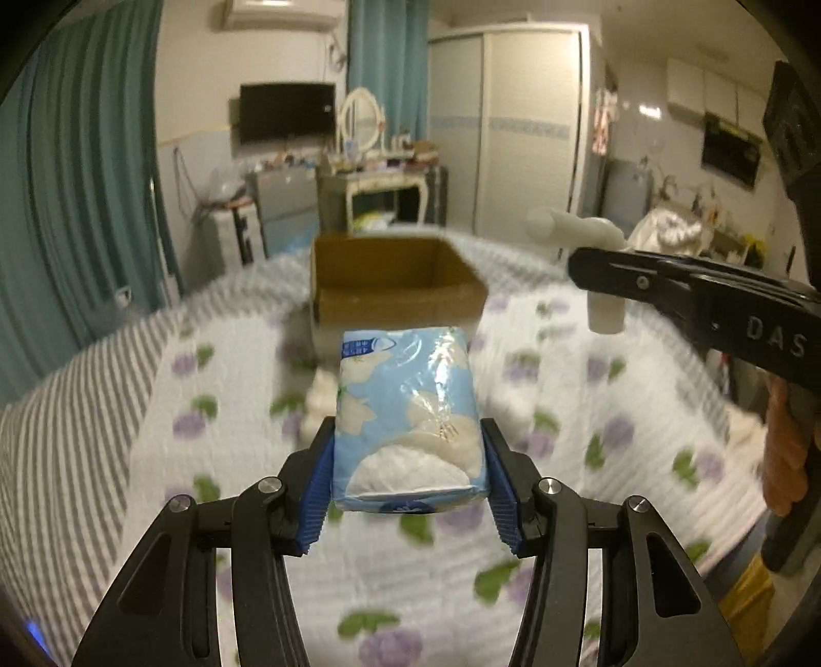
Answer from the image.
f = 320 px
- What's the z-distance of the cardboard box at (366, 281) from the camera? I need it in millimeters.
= 519
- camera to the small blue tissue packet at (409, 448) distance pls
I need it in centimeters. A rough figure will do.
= 9
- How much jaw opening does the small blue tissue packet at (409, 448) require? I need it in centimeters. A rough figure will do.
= 5
